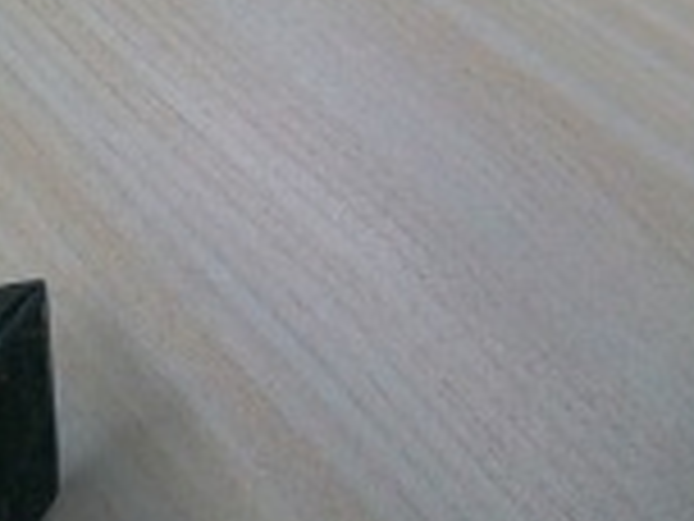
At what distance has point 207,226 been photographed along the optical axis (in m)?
0.118

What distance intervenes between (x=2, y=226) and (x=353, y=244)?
0.137 feet

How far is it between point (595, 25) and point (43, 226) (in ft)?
0.249

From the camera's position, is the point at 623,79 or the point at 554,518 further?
the point at 623,79

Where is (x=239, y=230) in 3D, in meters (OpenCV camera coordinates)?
(-0.013, -0.004, 0.117)

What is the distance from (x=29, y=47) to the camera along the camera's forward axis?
0.430 ft

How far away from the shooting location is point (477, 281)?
11.4cm

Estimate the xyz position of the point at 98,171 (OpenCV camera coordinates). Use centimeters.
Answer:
(-3.0, -1.1, 12.1)

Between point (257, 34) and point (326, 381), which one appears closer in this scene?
point (326, 381)

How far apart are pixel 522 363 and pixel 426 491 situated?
1.8 centimetres

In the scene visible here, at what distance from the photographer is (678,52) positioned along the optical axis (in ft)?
0.429

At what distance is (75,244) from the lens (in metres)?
0.116

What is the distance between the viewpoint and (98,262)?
0.378ft

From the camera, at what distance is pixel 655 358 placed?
10.9cm

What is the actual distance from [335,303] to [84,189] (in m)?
0.034

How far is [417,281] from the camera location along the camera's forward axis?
4.49 inches

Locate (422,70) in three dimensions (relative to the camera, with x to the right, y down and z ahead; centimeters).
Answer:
(1.0, -2.5, 12.9)

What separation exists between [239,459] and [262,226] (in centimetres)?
2.8

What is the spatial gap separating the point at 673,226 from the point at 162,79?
66 millimetres

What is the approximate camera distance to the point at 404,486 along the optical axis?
10.3 cm
